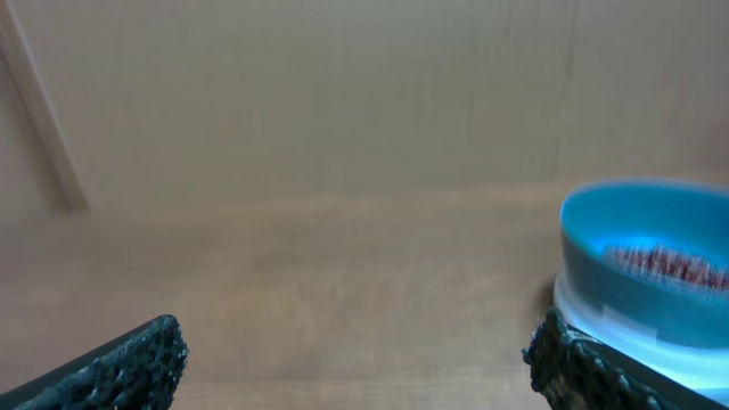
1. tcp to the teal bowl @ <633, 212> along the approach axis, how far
In the pointing direction, the distance still to close between the jaws and the teal bowl @ <633, 212> is 243mm.
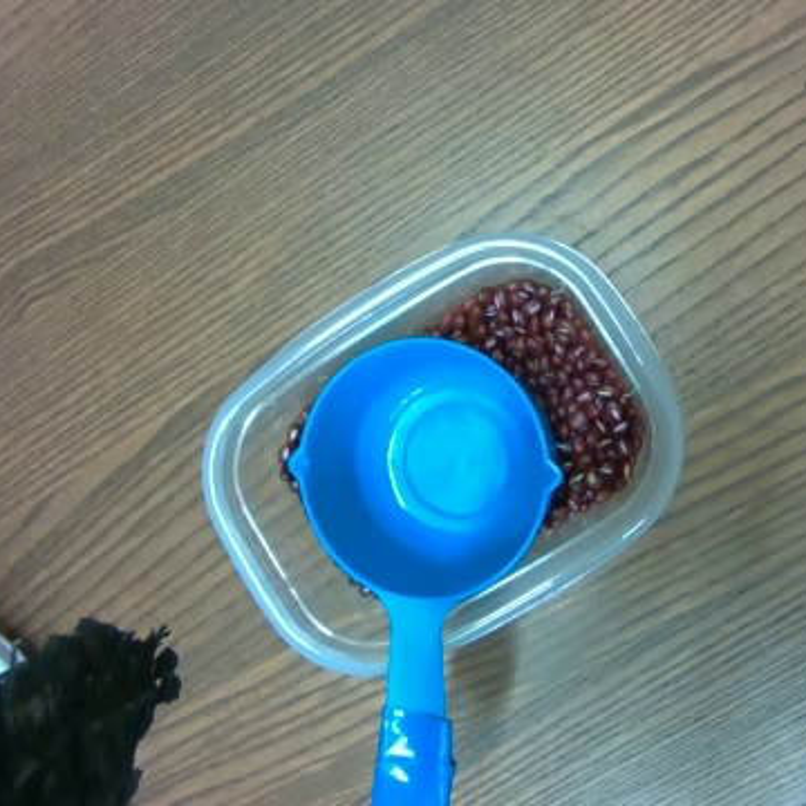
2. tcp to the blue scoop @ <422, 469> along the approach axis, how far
In the pointing direction, the distance still to close between the jaws and the blue scoop @ <422, 469> is 164mm.
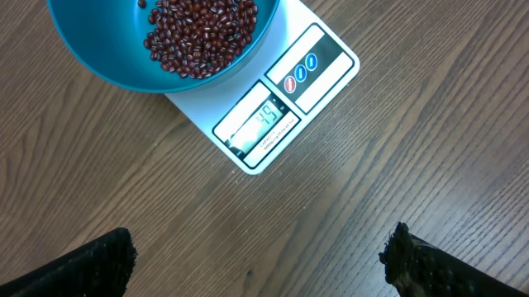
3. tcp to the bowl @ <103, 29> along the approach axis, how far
In the pointing direction, the distance still to close between the jaws and the bowl @ <103, 29> is 172mm.
